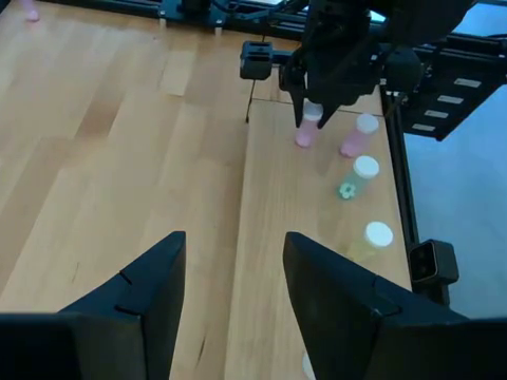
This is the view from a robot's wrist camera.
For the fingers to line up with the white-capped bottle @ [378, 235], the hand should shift 16.2 centimeters to the right.
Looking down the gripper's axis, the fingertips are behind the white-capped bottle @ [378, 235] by 20.6 centimeters.
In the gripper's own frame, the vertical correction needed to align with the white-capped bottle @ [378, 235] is 9.9 centimeters down.
